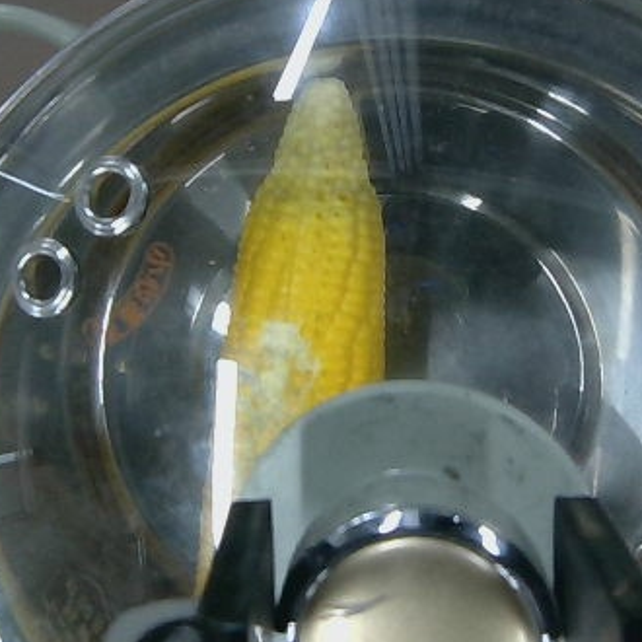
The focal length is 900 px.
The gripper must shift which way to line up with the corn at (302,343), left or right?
Left.
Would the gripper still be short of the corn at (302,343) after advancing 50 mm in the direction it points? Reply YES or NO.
YES.
